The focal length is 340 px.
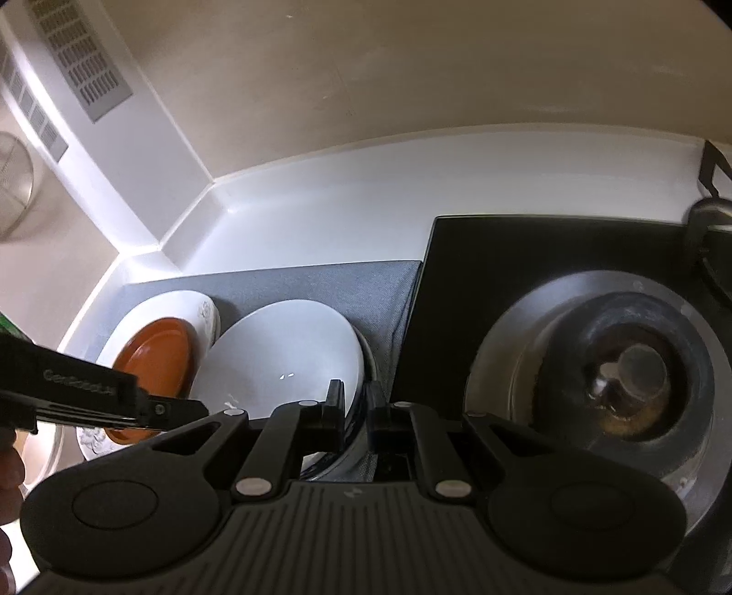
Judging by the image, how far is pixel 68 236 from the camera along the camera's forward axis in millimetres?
393

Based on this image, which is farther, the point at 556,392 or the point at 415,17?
the point at 415,17

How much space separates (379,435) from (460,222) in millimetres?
257

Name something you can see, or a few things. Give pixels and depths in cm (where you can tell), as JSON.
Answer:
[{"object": "gas burner", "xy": [631, 371], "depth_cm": 13.3}, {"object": "vent grille", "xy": [77, 55]}, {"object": "black hob", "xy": [549, 247], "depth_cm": 24.9}, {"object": "cream wall", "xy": [411, 68], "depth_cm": 27.9}, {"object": "metal strainer", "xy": [14, 182]}, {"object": "white counter", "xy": [330, 201], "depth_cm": 41.5}]

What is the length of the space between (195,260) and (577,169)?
510 millimetres

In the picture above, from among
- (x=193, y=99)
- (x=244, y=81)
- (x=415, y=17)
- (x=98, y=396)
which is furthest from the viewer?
(x=193, y=99)

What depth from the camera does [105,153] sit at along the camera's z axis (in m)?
0.32

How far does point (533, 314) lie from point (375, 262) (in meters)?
0.14

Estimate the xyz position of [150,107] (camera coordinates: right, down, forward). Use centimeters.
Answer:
(-30.2, -29.2, 36.5)

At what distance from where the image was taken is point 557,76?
0.750 ft

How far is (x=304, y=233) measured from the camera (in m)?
0.39

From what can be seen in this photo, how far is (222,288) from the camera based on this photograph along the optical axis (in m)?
0.36

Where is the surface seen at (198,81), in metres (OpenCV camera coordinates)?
(-0.210, -0.299, 0.341)

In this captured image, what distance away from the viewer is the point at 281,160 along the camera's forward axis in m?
0.43

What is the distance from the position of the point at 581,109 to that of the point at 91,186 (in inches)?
24.34

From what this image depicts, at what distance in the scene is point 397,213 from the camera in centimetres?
35.0

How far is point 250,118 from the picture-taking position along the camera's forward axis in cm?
38.1

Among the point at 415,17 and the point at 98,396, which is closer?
the point at 98,396
